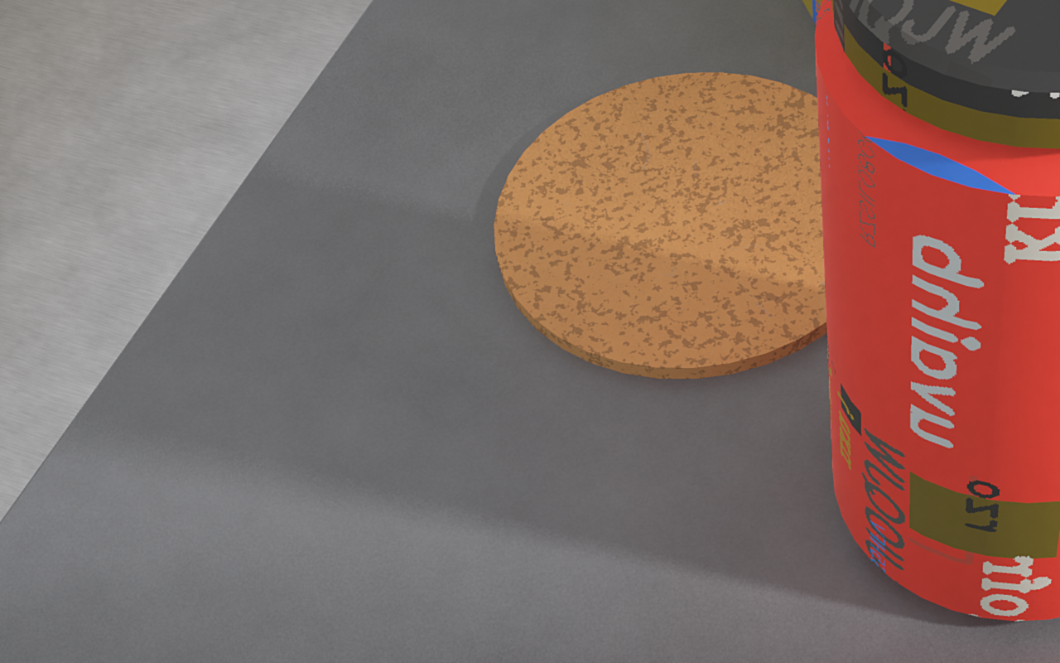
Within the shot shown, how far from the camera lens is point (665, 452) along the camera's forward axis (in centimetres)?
41.5

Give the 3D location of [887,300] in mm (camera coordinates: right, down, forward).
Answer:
(59, -5, 316)

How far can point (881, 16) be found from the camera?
0.914ft

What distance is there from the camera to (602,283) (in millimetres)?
442

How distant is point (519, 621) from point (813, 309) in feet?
0.321

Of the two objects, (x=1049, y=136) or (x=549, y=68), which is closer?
(x=1049, y=136)

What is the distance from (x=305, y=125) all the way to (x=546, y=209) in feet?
0.247

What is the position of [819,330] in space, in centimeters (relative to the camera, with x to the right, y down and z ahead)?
(6.4, 0.0, 42.6)

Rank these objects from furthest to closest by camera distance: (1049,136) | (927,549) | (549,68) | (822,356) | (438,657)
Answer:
(549,68)
(822,356)
(438,657)
(927,549)
(1049,136)

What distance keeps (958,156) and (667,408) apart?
15.0cm

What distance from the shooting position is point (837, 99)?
296 millimetres

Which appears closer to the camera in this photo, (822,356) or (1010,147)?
(1010,147)

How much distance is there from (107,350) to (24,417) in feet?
0.249

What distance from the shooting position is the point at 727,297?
43.4cm

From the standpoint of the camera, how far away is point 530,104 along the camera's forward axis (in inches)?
19.23

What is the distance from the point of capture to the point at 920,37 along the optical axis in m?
0.274

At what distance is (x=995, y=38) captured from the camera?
27.2 cm

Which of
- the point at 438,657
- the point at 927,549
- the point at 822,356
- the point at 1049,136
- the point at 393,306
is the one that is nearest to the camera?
the point at 1049,136

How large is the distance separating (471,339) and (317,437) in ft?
0.138

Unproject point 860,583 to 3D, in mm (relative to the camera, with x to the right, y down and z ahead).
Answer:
(67, 51, 388)

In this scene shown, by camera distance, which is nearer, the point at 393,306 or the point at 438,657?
the point at 438,657

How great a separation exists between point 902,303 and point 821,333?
0.378 feet

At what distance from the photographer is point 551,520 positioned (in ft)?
1.339
